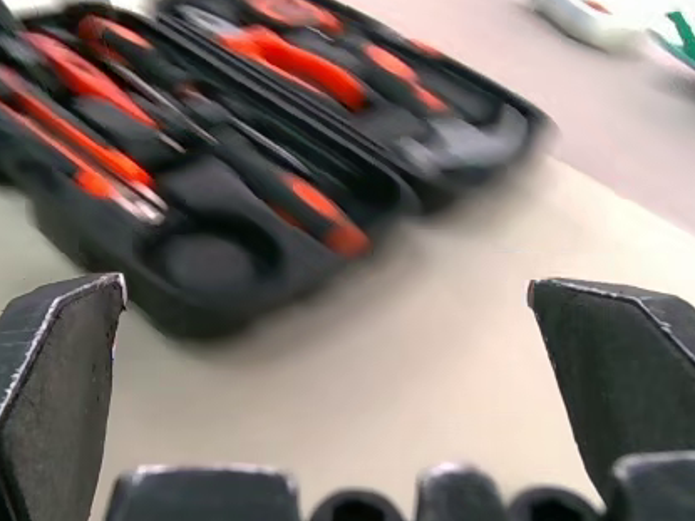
As for the surface at (x=139, y=92) and the surface at (x=253, y=362), the farther away is the surface at (x=139, y=92).
Looking through the camera, the surface at (x=494, y=166) is about 37.1 centimetres away.
The camera is separated from the surface at (x=468, y=240) by 34.6 centimetres.
The camera sees the surface at (x=111, y=20) at a depth of 39.1 centimetres.
The camera is separated from the surface at (x=603, y=305) by 8.7 centimetres.
The estimated distance from the surface at (x=468, y=240) to the surface at (x=603, y=305) is 26.0 centimetres.
